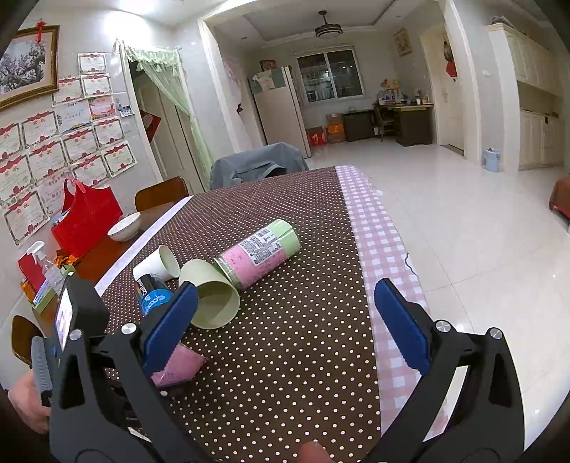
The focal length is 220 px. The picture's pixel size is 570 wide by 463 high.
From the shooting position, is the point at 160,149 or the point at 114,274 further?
the point at 160,149

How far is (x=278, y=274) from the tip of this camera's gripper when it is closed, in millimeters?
232

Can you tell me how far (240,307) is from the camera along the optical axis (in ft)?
1.01

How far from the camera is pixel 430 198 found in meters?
1.74

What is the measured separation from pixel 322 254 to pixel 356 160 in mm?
3103

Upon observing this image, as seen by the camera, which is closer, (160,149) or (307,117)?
(160,149)

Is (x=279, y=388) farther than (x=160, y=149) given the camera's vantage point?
No

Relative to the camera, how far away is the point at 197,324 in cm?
26.2

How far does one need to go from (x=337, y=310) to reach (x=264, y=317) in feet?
0.33

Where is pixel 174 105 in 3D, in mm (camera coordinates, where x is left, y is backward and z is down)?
(1297, -2086, -1370)

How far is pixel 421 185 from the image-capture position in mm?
1994

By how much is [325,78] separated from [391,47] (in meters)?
1.76

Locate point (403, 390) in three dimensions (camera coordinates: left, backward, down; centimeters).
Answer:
(-11.5, -14.4, 16.5)

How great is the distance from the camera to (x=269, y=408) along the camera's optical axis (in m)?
0.17

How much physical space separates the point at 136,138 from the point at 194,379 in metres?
1.80

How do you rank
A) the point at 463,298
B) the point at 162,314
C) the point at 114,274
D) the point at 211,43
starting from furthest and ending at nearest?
the point at 211,43 → the point at 463,298 → the point at 114,274 → the point at 162,314

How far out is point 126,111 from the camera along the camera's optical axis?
4.032ft

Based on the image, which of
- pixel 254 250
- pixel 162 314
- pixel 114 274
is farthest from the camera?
pixel 114 274

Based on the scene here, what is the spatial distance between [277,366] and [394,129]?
4.41 m

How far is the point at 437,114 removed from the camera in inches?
107.52

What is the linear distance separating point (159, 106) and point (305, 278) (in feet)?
8.87

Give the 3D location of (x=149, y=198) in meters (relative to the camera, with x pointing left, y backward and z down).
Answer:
(0.819, -1.141, -0.140)

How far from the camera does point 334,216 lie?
46.9 cm

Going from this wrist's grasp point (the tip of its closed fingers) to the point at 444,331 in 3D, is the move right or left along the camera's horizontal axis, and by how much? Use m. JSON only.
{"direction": "right", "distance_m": 0.060}

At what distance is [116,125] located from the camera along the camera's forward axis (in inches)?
45.06

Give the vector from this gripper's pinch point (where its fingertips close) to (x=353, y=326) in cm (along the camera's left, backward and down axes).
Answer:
(-8.1, -10.5, 8.8)

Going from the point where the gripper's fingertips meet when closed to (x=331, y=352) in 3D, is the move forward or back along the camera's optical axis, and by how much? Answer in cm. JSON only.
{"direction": "forward", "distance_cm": 8.2}
